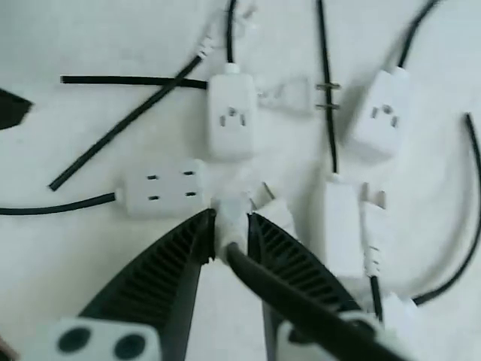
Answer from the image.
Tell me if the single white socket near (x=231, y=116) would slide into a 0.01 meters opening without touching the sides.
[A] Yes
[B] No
[B] No
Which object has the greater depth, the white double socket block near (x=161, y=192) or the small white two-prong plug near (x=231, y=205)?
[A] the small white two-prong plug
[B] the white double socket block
[B] the white double socket block
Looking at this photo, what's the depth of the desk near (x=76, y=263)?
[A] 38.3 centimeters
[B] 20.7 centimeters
[B] 20.7 centimeters
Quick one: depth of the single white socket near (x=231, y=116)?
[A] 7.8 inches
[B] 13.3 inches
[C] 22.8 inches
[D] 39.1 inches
[A] 7.8 inches
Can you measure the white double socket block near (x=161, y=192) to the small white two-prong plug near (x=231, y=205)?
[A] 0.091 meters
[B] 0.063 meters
[A] 0.091 meters
